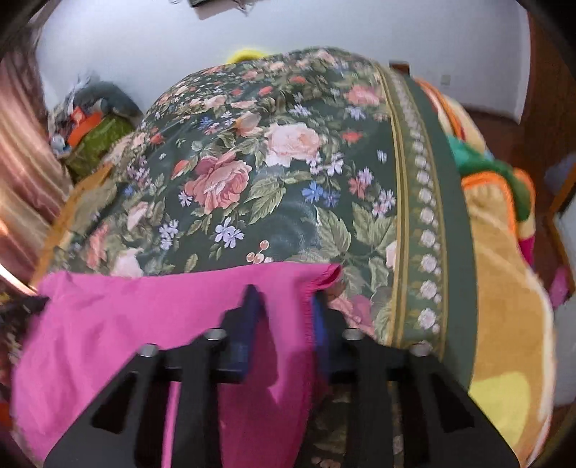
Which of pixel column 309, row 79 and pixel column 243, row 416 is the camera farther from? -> Pixel column 309, row 79 sits farther back.
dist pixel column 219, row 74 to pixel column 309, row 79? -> Best guess: 405 millimeters.
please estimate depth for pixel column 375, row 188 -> It's roughly 154 millimeters from the lens.
